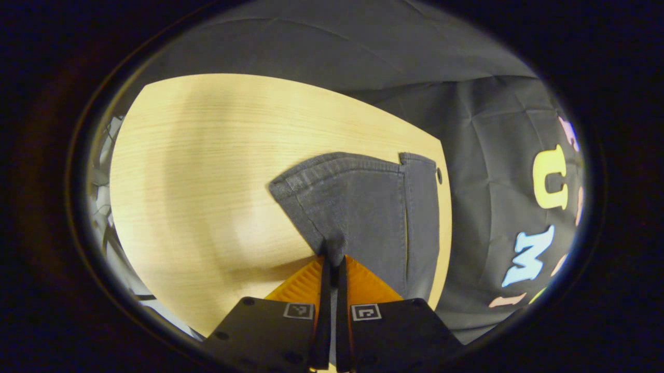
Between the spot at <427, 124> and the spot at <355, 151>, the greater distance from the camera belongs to the spot at <427, 124>.
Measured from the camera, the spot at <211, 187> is 12 cm away.
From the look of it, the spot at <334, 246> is 17 cm from the camera.
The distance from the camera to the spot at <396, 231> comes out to 25 cm.
